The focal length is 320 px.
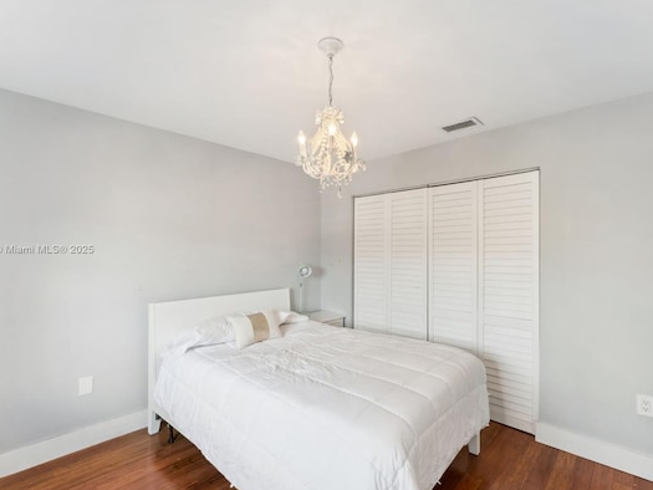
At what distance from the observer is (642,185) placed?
2.07 m

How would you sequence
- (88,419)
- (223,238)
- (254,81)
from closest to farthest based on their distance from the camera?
(254,81), (88,419), (223,238)

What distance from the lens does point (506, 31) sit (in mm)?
1540

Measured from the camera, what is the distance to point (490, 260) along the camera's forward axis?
8.96ft

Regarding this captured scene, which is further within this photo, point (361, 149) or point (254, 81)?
point (361, 149)

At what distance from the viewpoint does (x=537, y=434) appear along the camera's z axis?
2391mm

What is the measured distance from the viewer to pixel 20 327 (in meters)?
2.14

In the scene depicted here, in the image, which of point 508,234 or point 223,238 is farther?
point 223,238

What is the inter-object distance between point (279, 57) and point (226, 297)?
208 centimetres

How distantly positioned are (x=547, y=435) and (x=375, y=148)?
112 inches

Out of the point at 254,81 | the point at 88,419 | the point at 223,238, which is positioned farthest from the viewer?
the point at 223,238

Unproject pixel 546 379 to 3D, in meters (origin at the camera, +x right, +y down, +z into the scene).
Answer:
(1.70, 1.04, 2.41)

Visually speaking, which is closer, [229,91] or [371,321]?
[229,91]

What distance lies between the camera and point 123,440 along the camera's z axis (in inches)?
95.4

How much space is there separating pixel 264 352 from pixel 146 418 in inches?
48.1

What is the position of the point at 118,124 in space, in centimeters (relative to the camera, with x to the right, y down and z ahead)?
(-164, -95, 258)

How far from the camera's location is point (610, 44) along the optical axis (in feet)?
5.30

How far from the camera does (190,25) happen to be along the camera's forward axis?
1.53 m

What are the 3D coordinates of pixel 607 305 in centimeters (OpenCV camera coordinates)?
(196, 42, 217)

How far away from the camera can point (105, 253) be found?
2.49 m

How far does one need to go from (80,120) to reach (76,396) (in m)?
2.02

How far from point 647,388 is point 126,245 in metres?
3.85

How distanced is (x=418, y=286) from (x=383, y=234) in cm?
70
